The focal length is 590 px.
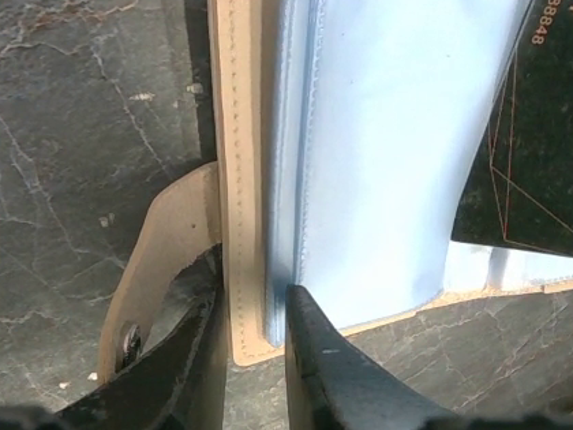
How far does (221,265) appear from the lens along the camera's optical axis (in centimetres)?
14.5

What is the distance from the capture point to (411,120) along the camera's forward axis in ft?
0.452

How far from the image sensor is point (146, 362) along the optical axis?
0.093 meters

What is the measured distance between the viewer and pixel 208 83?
4.83 inches

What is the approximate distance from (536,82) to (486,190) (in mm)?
30

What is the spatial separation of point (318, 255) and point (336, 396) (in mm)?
68

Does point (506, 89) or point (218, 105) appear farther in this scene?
point (506, 89)

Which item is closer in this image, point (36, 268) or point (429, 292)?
point (36, 268)

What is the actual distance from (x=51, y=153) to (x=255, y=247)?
51 mm

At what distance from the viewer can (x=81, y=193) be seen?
0.404 ft

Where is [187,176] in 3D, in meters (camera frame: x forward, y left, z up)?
(0.130, 0.022, 0.008)

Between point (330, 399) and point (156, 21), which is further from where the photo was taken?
point (156, 21)

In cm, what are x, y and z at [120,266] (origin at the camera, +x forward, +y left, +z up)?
(13.5, 3.9, -1.2)

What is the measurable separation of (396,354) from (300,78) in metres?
0.106

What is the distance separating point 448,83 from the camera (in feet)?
0.452

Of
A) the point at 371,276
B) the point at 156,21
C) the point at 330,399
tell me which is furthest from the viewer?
the point at 371,276

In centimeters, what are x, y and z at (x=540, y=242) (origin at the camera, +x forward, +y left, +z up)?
(16.6, -7.0, -0.8)

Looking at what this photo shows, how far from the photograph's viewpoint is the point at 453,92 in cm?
14.0

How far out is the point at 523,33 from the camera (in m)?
0.139

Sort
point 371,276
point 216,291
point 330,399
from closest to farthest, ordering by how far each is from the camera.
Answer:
point 330,399
point 216,291
point 371,276

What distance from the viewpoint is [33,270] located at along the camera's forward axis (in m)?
0.127

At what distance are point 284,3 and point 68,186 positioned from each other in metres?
0.057

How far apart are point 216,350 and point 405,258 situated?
66 mm
